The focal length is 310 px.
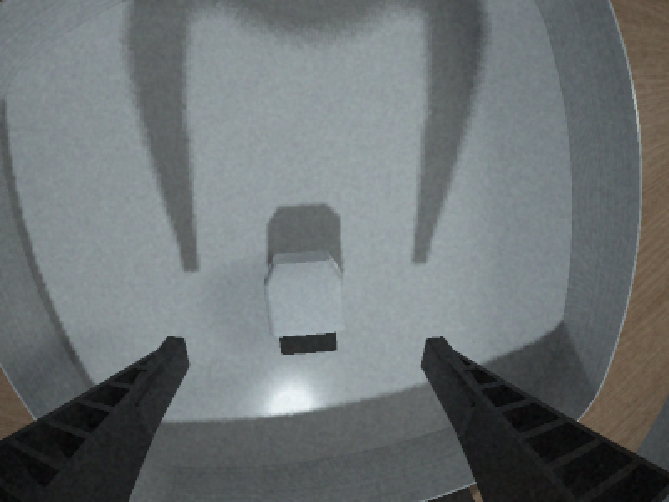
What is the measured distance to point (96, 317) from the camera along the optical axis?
0.335 feet

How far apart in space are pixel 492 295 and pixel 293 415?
10.2cm

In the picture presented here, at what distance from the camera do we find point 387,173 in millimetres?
100

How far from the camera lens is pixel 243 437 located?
0.421 feet

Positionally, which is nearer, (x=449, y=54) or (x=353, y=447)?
(x=449, y=54)

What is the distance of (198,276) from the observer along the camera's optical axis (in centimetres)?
10.3

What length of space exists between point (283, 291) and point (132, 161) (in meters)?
0.069

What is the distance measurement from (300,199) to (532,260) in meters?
0.103

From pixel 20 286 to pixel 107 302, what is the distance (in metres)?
0.048

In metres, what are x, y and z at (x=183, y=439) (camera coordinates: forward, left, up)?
(0.126, 0.076, -0.099)

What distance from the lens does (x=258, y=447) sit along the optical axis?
13.1cm

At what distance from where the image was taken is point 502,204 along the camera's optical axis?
0.109 meters

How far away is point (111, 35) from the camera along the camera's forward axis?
2.83 inches

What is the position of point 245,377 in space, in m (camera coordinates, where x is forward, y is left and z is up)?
(0.117, 0.036, -0.053)

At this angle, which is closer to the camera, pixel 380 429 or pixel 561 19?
pixel 561 19

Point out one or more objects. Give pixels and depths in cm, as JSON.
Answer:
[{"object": "tray", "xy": [298, 141], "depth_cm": 9.4}, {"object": "plug", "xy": [305, 302], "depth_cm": 9.3}]

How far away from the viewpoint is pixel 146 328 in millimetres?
106

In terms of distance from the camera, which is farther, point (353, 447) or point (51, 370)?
point (353, 447)
